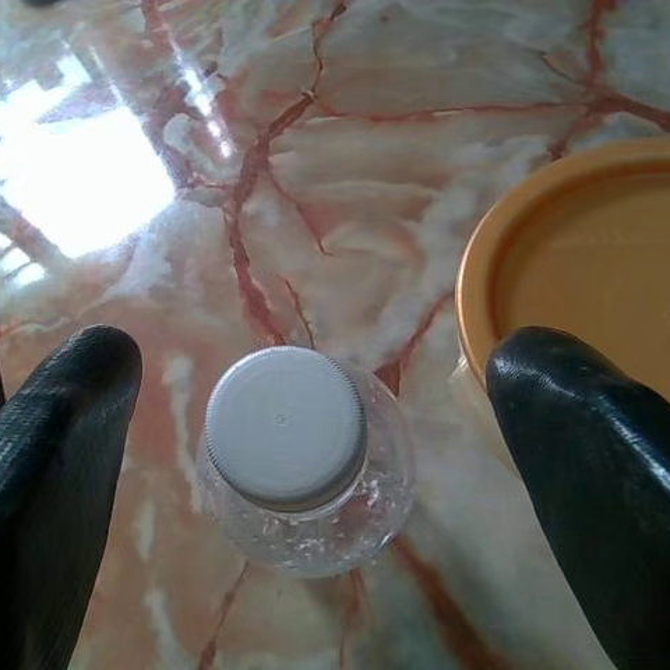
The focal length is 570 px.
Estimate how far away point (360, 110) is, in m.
0.311
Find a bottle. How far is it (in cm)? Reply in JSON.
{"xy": [306, 464], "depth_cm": 9.3}
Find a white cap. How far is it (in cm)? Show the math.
Position in the image: (284, 418)
Endpoints: (285, 346), (285, 510)
Size in pixels = 510 − 346 = 164 px
True size ≈ 2.8 cm
Distance from the camera = focal length × true size / size in pixels = 570 × 2.8 / 164 = 9.7 cm
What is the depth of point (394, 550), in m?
0.196
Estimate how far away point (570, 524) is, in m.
0.078
